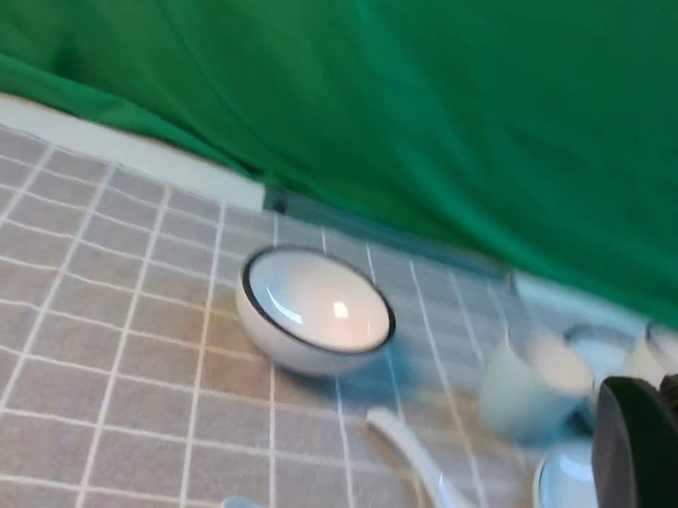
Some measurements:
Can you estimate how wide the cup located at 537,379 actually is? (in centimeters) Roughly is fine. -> 7 cm
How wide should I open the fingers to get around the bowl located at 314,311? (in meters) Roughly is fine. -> 0.10 m
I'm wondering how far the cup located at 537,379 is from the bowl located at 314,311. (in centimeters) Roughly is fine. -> 17 cm
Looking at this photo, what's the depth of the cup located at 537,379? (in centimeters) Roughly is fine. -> 44 cm
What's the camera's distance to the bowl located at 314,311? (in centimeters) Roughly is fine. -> 47 cm
